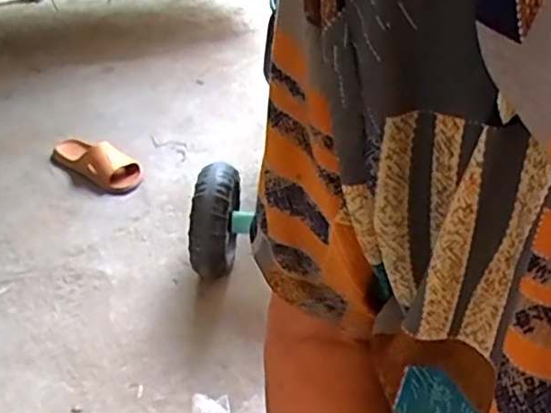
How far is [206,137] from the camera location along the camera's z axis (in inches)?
60.19

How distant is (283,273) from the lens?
0.308 m

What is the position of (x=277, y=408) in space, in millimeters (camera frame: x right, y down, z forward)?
(1, 105, 322)

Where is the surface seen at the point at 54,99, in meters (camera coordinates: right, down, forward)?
(-0.601, -0.291, 1.713)

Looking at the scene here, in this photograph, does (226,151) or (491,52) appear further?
(226,151)

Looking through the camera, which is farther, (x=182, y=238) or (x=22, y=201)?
(x=22, y=201)

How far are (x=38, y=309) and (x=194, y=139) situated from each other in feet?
2.029

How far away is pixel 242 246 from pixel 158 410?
1.059 feet

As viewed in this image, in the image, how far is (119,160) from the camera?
1.379 m

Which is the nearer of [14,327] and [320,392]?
[320,392]

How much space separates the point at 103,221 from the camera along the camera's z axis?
3.978 ft

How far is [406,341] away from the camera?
24.7 cm

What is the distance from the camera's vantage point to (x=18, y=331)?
99.2 centimetres

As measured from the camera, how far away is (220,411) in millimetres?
772

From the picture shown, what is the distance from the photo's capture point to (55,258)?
1.132 meters

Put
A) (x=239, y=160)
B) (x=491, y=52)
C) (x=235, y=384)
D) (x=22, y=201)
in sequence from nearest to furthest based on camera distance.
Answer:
(x=491, y=52), (x=235, y=384), (x=22, y=201), (x=239, y=160)

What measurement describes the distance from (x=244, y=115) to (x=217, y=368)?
2.729 feet

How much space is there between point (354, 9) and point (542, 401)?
14.7 cm

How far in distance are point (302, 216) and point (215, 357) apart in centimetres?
69.1

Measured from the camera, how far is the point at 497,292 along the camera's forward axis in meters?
0.223

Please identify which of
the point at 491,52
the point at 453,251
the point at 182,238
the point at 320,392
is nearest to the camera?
the point at 491,52

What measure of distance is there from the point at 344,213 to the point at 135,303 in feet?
2.733

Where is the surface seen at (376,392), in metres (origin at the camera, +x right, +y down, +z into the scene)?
(0.053, 0.097, 0.323)
